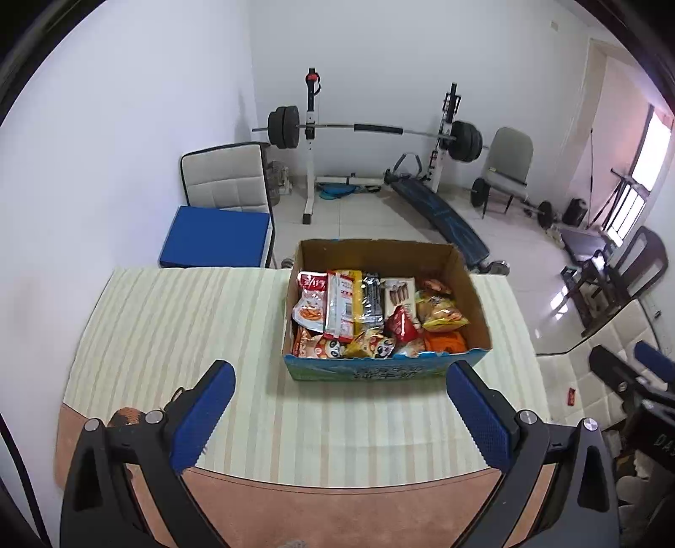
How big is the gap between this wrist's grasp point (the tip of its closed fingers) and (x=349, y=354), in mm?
328

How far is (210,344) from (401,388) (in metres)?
0.39

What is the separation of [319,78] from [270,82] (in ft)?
1.59

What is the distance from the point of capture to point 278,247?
5.593ft

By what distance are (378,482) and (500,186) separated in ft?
7.13

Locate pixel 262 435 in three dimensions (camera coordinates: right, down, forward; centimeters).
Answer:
(-12.9, 25.4, 37.3)

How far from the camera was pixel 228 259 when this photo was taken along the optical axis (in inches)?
36.53

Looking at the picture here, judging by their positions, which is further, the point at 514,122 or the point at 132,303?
the point at 514,122

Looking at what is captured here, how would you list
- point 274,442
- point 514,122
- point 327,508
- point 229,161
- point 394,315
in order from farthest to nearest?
1. point 514,122
2. point 229,161
3. point 394,315
4. point 274,442
5. point 327,508

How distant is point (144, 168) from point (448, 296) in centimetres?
106.1

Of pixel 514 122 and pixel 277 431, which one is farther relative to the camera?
pixel 514 122

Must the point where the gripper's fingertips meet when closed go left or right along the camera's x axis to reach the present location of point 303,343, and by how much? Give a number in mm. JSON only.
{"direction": "left", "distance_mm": 58}

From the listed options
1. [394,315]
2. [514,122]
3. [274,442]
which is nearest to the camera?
[274,442]

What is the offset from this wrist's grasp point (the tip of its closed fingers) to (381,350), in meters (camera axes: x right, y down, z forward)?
(0.074, 0.077, 0.302)

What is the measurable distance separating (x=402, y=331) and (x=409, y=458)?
0.23 m

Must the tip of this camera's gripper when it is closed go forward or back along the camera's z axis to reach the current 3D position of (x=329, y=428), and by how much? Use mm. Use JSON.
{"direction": "forward", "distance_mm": 259}

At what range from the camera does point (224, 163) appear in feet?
3.10

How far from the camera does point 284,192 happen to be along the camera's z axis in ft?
7.01

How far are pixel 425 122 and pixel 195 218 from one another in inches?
71.54

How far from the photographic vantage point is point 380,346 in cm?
43.7

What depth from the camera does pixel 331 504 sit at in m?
0.30

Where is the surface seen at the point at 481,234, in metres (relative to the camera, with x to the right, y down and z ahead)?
(1.179, -0.426, 1.886)

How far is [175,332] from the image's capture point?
1.603 ft

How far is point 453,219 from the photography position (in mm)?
1700

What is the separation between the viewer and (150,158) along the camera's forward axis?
27.37 inches

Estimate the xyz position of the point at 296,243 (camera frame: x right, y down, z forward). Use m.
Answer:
(-0.289, -0.291, 1.739)

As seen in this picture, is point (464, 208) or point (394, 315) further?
point (464, 208)
